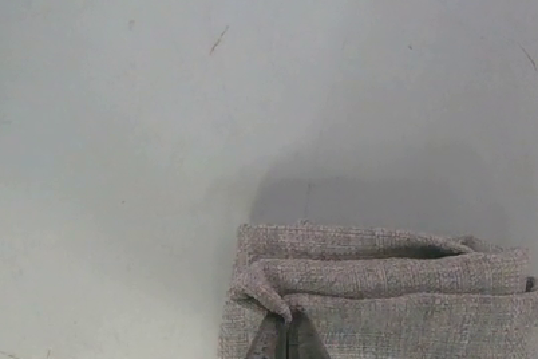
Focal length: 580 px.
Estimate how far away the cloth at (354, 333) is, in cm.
17.0
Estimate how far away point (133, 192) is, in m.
0.169
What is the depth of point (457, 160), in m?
0.170
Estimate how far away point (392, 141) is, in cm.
16.9
